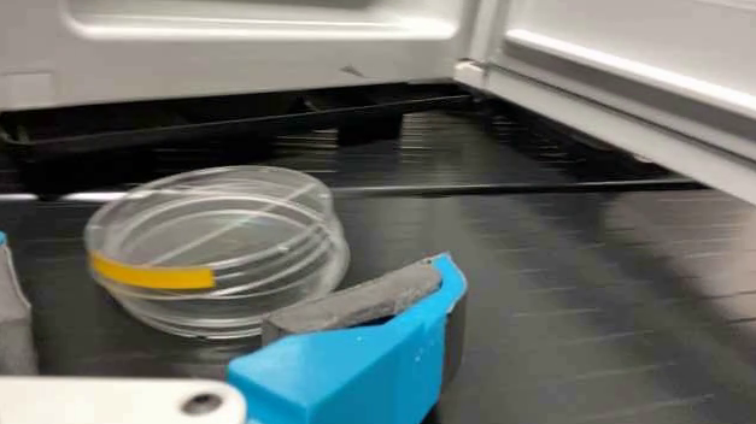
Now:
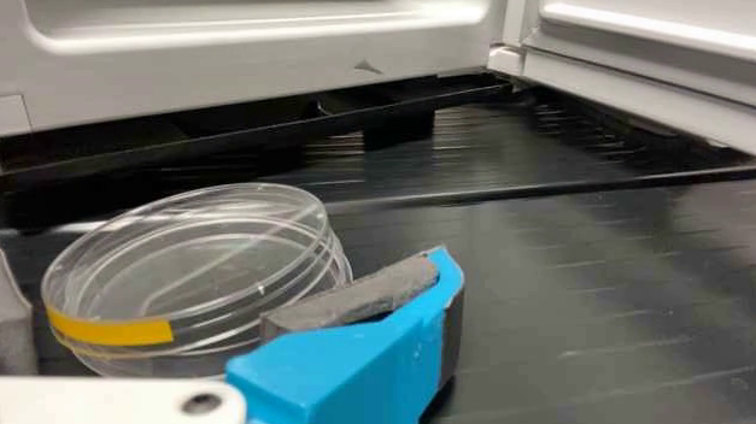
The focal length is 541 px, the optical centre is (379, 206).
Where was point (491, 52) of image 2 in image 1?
[458, 66]
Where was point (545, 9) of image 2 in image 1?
[508, 33]
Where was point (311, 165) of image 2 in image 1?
[291, 155]
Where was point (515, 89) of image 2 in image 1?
[475, 100]
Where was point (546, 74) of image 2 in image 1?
[506, 89]
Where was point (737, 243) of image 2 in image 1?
[652, 241]
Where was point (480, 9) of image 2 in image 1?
[451, 27]
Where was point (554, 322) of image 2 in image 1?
[505, 292]
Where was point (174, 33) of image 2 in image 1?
[186, 27]
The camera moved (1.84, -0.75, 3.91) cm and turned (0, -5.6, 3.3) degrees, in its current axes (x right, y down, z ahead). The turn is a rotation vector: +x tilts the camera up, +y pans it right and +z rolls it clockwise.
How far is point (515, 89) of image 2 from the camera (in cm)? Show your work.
Match in image 1: (475, 100)
Lens distortion: small
Corrected for the turn = (475, 100) rotated by (0, 5.6, -3.3) degrees = (524, 91)
Disparity in x = 524 - 515 = 9 px, too small to triangulate
Estimated depth ~ 42.4 cm
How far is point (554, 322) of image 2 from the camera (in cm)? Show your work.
Match in image 1: (505, 292)
Lens distortion: small
Corrected for the turn = (505, 292) rotated by (0, 5.6, -3.3) degrees = (567, 285)
Disparity in y = 285 - 322 = -37 px
Pixels from centre = 285 - 206 = 79 px
Depth = (focal length * move down - pixels from centre * move ahead) / disparity = (541 * (-0.75) - 79 * 3.91) / (-37) = (-405.75 - 308.89) / (-37) = -714.64 / (-37) = 19.3 cm
